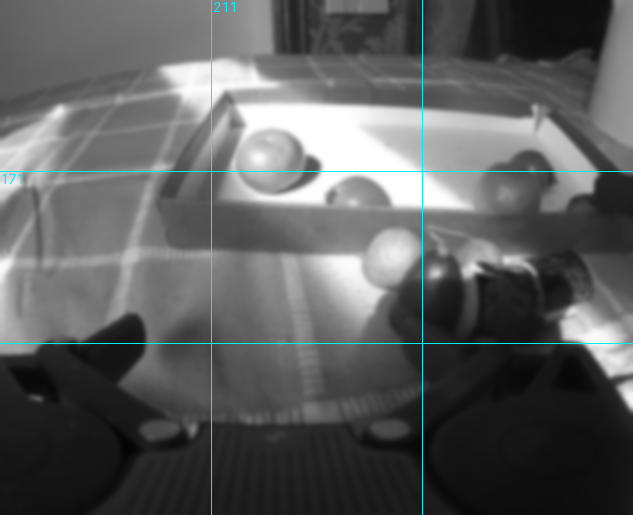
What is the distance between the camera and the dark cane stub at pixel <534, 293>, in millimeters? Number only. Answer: 148
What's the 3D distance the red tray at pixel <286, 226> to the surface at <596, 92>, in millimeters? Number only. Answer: 492
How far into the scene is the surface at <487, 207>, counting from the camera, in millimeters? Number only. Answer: 220
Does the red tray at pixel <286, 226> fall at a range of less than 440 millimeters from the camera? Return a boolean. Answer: True
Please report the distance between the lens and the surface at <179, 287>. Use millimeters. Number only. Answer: 189
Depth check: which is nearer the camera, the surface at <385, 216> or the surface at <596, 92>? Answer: surface at <385, 216>
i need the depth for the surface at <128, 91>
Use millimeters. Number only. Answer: 459
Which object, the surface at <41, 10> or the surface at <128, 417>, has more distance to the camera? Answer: surface at <41, 10>
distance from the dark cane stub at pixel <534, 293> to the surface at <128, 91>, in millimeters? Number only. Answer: 526
